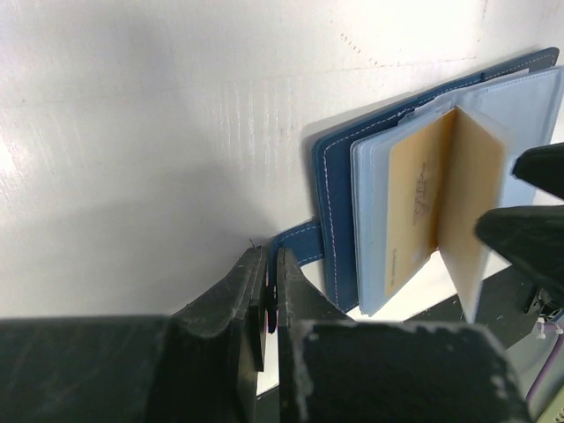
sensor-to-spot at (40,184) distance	10.0cm
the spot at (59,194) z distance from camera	10.3cm
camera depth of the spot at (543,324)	39.6cm
